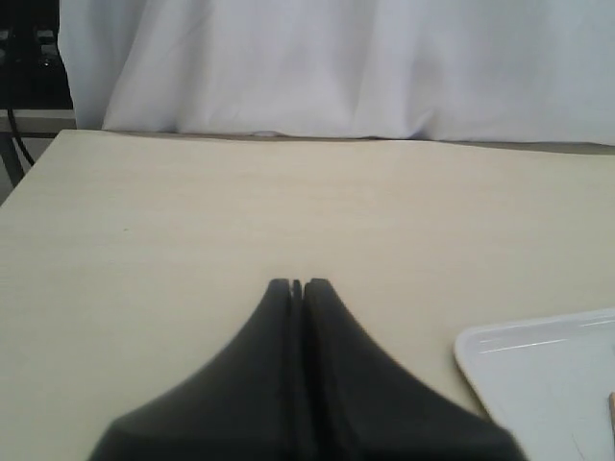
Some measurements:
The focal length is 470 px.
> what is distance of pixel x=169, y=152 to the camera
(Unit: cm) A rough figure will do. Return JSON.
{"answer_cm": 62}
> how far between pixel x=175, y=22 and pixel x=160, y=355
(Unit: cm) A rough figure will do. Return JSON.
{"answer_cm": 40}
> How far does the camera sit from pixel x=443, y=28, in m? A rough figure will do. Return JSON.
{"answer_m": 0.62}
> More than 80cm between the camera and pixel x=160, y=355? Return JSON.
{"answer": false}
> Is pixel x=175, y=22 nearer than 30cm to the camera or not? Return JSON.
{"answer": false}
